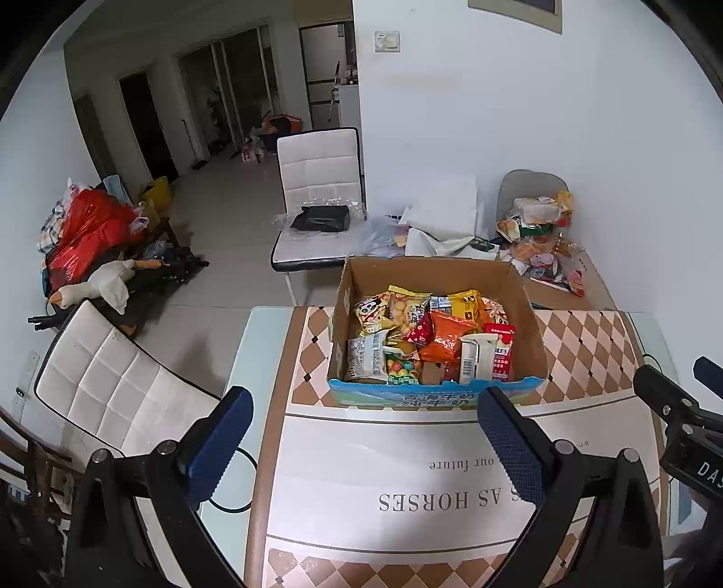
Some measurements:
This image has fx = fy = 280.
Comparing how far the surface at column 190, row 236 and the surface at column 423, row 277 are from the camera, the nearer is the surface at column 423, row 277.
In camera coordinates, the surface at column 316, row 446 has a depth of 40.2 cm.
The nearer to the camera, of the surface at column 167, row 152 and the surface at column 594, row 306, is the surface at column 594, row 306.
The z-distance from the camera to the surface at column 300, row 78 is 249.7 cm.
